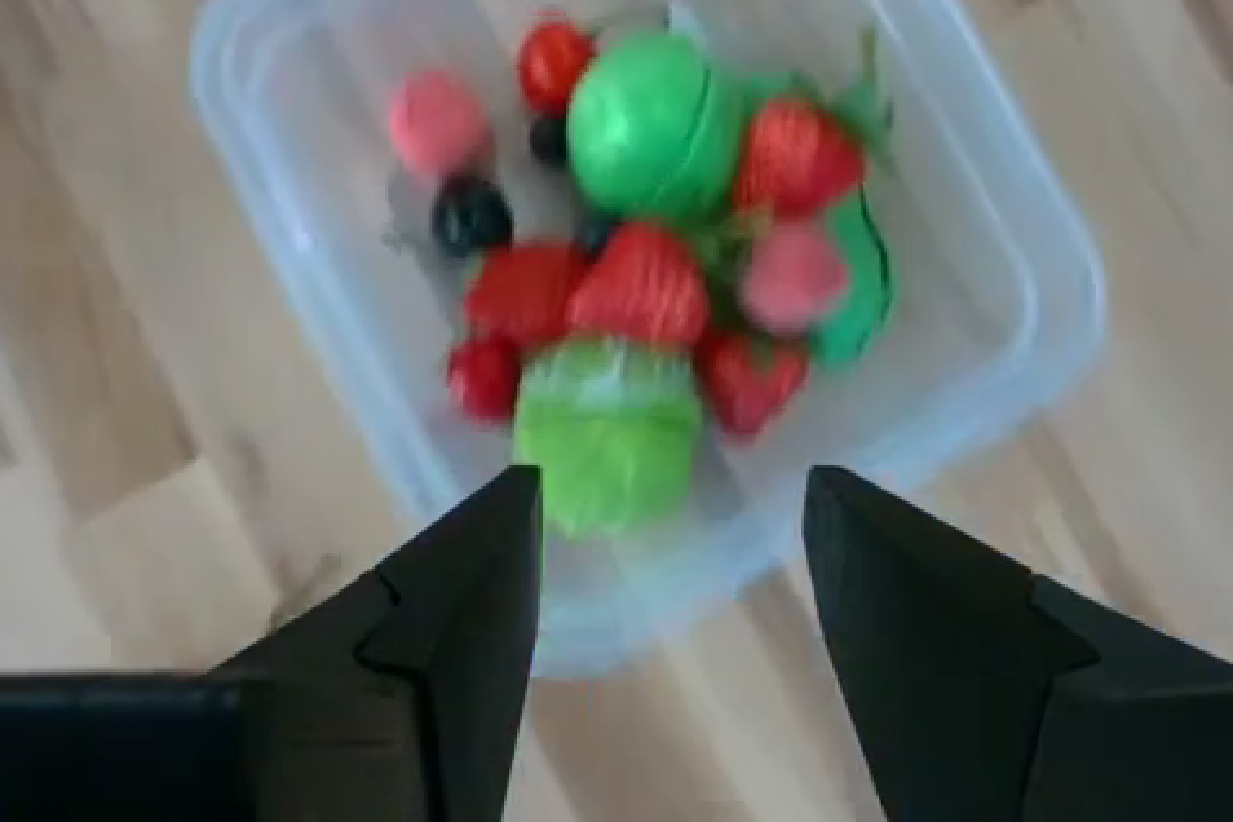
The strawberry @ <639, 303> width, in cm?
Around 3.0 centimeters

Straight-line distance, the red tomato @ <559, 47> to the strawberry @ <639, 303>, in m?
Around 0.080 meters

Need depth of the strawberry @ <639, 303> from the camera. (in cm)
Around 20.9 centimeters

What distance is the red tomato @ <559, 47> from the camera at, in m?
Around 0.233 meters

